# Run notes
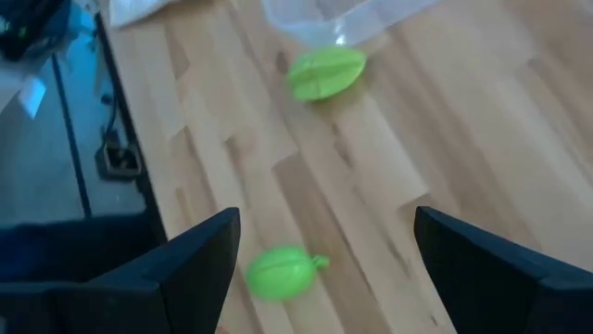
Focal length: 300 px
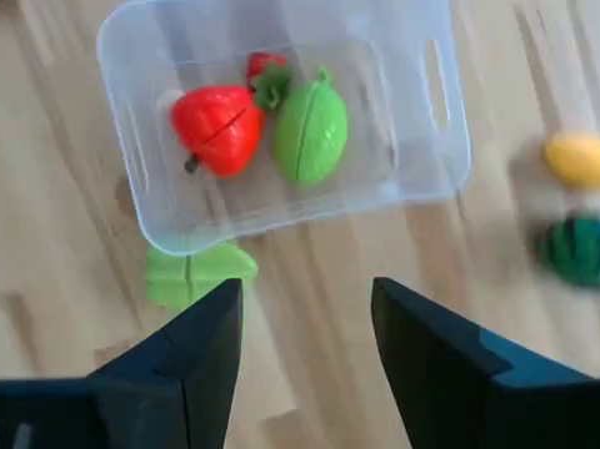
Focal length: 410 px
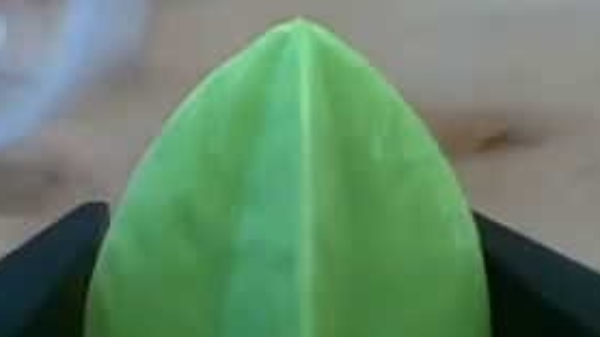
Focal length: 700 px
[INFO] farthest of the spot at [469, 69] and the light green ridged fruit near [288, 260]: The spot at [469, 69]
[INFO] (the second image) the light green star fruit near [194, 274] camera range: 0.275 metres
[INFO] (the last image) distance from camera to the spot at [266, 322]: 0.079 metres
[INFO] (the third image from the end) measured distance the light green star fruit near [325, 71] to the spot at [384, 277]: 0.200 metres
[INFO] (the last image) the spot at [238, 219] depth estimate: 0.081 metres
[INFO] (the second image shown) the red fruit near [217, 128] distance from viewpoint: 0.255 metres
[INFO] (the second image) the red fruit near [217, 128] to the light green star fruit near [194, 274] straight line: 0.100 metres
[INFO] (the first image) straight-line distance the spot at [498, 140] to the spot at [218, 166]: 0.294 metres
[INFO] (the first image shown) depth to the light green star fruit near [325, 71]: 0.287 metres
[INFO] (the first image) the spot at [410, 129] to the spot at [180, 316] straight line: 0.257 metres
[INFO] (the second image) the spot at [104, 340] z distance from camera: 0.293 metres
